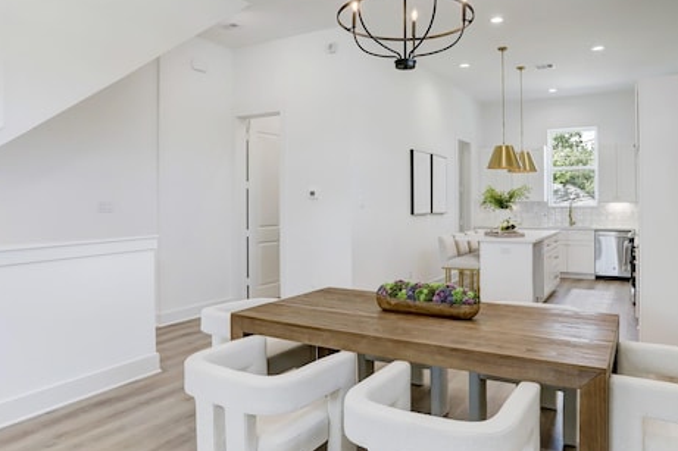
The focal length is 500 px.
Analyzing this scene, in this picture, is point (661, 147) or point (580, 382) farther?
point (661, 147)

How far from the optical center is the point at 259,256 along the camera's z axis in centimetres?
610

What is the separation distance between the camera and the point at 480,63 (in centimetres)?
637

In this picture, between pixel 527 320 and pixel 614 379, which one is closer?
pixel 614 379

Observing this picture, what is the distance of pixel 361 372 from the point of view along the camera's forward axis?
2.79m

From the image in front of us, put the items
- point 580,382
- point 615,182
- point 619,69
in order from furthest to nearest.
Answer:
point 615,182 > point 619,69 > point 580,382

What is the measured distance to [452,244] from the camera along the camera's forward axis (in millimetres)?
6087

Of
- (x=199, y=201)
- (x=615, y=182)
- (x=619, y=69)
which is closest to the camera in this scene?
(x=199, y=201)

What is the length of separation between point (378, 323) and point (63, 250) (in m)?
2.16

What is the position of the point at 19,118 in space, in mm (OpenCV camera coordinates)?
(-1856, -631, 3076)

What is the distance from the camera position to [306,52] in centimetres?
531

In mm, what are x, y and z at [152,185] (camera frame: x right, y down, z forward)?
(-1814, -392, 5042)

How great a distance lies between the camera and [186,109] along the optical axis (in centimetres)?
533

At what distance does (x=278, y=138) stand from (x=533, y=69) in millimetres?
3595

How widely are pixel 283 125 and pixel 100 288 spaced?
2719mm

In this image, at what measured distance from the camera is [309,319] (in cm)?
229

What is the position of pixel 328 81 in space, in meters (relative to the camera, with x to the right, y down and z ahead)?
(-0.10, -1.50, 5.18)

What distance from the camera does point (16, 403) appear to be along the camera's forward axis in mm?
3000

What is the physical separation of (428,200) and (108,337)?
14.8ft

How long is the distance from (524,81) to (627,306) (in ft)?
11.8

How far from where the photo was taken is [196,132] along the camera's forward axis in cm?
545

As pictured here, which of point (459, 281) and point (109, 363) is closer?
point (109, 363)

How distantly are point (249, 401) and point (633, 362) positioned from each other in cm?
154
